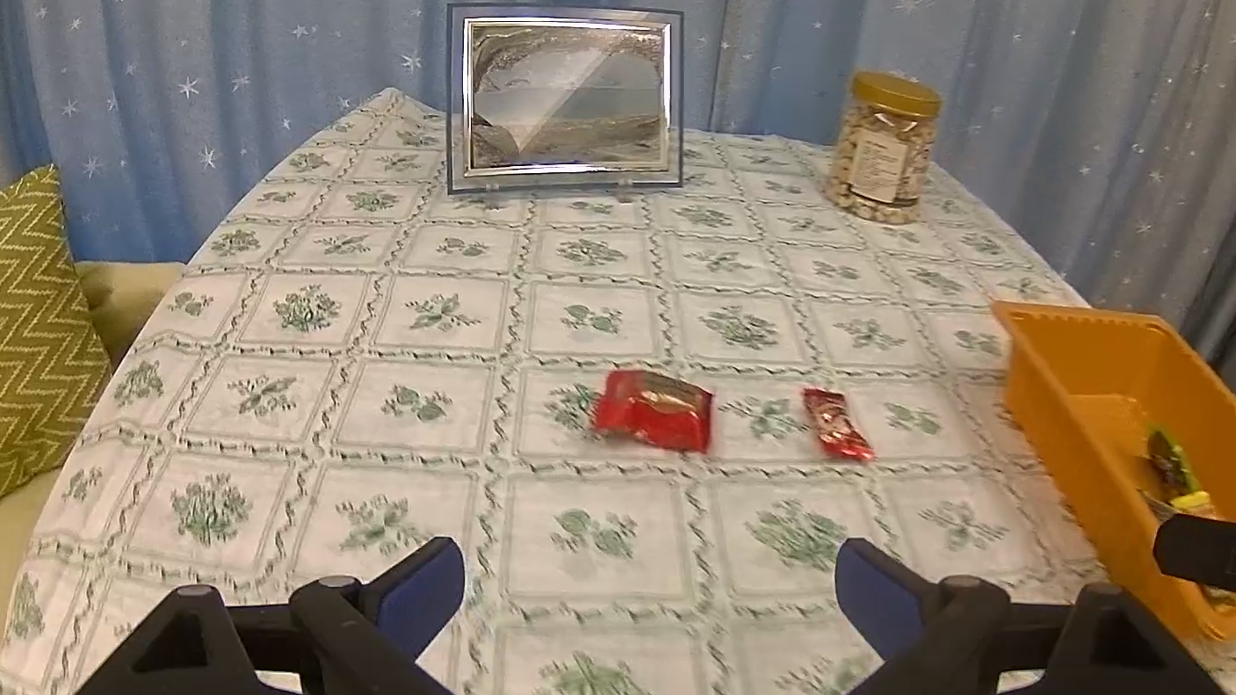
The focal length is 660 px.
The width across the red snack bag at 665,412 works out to 3.7 cm.
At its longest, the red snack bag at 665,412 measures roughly 6.1 cm.
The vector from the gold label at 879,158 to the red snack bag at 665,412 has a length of 40.8 cm.
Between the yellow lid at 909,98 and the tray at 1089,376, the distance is 31.4 cm.
